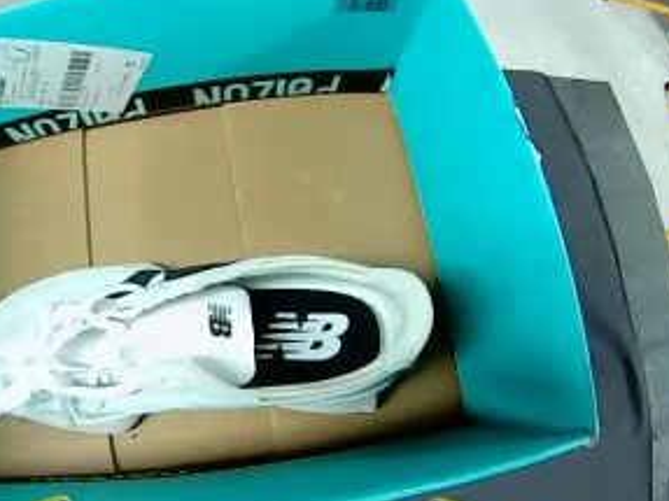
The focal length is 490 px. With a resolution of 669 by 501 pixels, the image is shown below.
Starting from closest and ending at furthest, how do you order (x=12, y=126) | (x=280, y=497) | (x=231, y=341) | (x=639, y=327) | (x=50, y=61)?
1. (x=280, y=497)
2. (x=231, y=341)
3. (x=50, y=61)
4. (x=12, y=126)
5. (x=639, y=327)

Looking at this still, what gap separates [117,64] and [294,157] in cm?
15.1

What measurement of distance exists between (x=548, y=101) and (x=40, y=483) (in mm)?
555

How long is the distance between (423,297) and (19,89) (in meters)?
0.30

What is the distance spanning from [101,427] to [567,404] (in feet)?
0.91

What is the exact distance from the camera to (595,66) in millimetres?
1617

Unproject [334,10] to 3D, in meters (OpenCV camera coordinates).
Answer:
(0.006, -0.159, 0.296)

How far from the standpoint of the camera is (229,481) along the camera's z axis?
0.24 meters

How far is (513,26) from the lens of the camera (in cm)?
159.5

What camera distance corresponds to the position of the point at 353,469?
235 mm

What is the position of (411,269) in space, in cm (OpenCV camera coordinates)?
(5.8, 1.3, 36.4)

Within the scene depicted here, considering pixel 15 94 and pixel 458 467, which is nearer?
pixel 458 467

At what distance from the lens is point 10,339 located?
239mm

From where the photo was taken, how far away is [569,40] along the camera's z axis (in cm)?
163.5

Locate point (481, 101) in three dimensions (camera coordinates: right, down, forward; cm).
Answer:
(8.6, -8.8, 26.7)

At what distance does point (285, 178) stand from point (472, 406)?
216 millimetres

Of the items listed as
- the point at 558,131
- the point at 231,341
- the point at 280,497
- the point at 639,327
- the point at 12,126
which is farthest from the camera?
the point at 558,131

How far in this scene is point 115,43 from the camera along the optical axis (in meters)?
0.27

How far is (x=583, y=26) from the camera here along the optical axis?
5.538 ft

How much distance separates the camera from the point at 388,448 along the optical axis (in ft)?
0.95

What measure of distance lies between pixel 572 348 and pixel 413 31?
23.7 cm

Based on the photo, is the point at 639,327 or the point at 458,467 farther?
the point at 639,327

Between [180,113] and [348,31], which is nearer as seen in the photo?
[348,31]
